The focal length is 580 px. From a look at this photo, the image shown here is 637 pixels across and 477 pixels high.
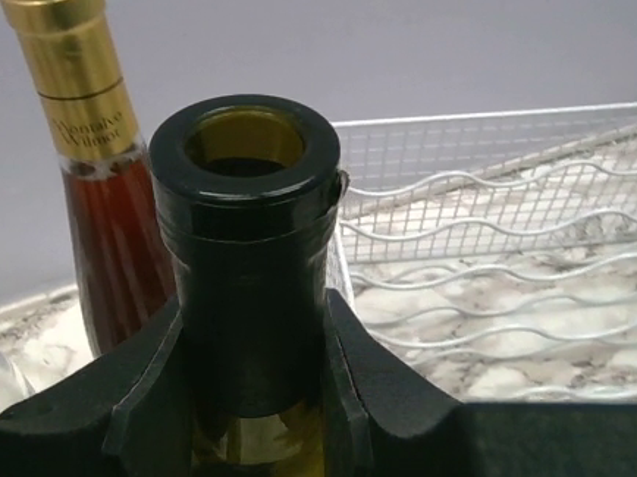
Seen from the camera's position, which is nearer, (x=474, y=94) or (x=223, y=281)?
(x=223, y=281)

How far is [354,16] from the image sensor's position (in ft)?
1.364

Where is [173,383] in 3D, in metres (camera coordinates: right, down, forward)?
(-0.027, 0.027, 0.108)

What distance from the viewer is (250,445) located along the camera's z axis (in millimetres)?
122

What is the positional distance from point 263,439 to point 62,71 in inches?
4.91

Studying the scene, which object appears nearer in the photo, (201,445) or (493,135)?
(201,445)

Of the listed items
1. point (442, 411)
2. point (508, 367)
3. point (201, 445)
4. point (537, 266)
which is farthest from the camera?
point (537, 266)

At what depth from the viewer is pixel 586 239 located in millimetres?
523

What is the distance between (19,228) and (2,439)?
43.5 centimetres

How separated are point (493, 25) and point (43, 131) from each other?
360 mm

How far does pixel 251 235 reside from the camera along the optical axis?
3.35 inches

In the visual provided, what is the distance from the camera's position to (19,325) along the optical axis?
0.452 m

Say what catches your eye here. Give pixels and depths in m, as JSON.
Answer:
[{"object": "gold-capped bottle", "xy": [82, 106], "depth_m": 0.180}, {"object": "wine bottle", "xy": [245, 207], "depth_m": 0.081}]

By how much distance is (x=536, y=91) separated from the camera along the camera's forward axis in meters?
0.554

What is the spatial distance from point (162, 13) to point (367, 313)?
269 mm

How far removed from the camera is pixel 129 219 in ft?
0.703

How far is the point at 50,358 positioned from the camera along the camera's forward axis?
432 millimetres

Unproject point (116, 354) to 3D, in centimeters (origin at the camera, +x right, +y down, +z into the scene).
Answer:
(-3.5, 2.0, 9.8)
